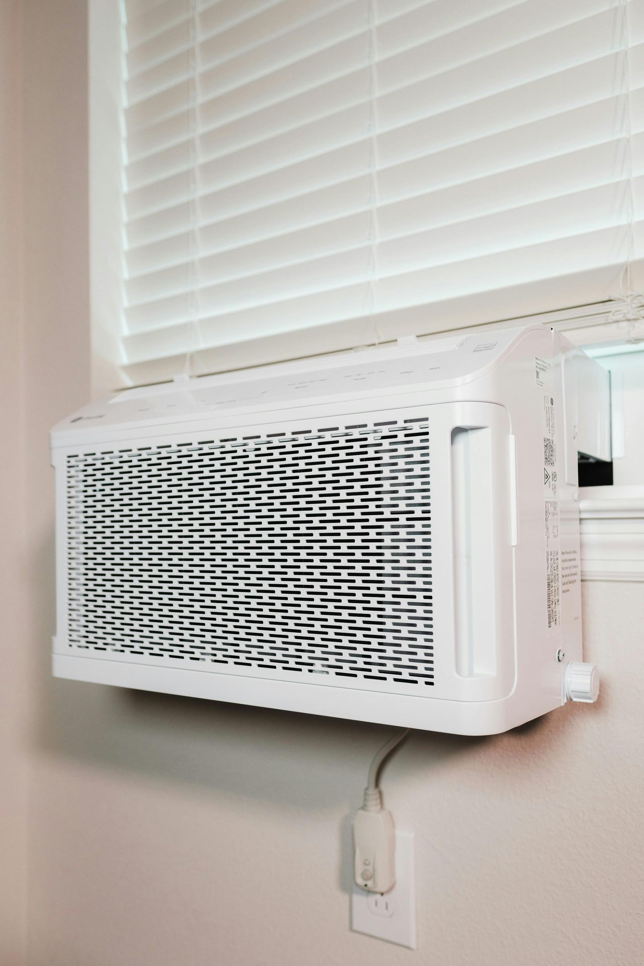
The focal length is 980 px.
[request] What size is the air conditioner front grille seen at (x=261, y=553) along its longest edge? A rough figure will do.
[reply] 32 centimetres
[request] how long is the white outlet cover plate seen at (x=392, y=903) actually, not in the image
A rough figure will do.
[reply] 11 centimetres
[request] What's the depth to the white outlet cover plate seen at (x=392, y=903)? A rough figure will do.
[reply] 100 centimetres
[request] What's the minimum gripper opening that fits around the white power cord seen at (x=375, y=830)? A rough figure will do.
[reply] 4 centimetres
[request] To grasp the white outlet cover plate seen at (x=392, y=903), what opening width is needed? A rough figure will do.
[reply] 7 centimetres
[request] For my depth test, please say which of the white power cord seen at (x=375, y=830) and the white air conditioner seen at (x=337, y=533) is the farther object.
[reply] The white power cord
[request] How far is it from the air conditioner front grille seen at (x=261, y=553) over to the white air conditioner seen at (x=337, y=533)? A rough figure will do.
[reply] 9 centimetres
